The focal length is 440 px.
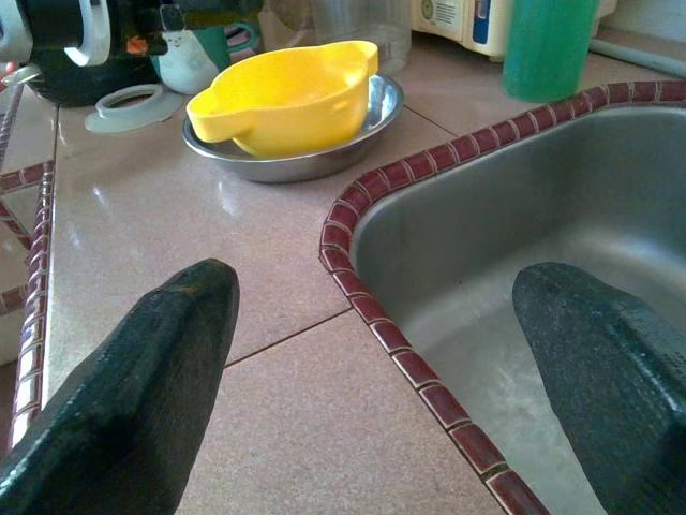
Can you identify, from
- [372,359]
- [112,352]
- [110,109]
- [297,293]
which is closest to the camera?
[112,352]

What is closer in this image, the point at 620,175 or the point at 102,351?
the point at 102,351

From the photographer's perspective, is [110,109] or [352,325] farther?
[110,109]

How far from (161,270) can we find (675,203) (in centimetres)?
39.6

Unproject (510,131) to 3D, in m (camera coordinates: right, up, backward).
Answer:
(0.127, 0.093, -0.325)

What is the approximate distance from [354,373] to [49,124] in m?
0.442

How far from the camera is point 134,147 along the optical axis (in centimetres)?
37.5

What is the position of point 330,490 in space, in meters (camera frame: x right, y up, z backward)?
(-0.004, -0.082, -0.148)

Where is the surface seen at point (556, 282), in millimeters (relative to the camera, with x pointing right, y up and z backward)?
(42, -6, -84)

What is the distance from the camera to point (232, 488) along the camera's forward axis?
15.3cm

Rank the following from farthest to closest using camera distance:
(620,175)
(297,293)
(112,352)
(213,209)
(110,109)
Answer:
(110,109), (620,175), (213,209), (297,293), (112,352)

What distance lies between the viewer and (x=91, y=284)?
0.800 feet

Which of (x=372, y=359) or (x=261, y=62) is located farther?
(x=261, y=62)

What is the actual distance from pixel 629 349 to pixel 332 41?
430mm

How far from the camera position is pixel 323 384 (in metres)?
0.179

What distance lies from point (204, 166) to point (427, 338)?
0.230 metres

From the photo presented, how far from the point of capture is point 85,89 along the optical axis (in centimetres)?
45.4

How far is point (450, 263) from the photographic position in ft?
1.173

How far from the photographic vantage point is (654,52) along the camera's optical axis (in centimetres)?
38.4

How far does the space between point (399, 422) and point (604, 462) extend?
99 mm

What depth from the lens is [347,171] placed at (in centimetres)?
29.8

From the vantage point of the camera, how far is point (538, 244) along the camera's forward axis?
0.398 meters

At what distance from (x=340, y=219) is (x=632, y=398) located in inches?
8.28
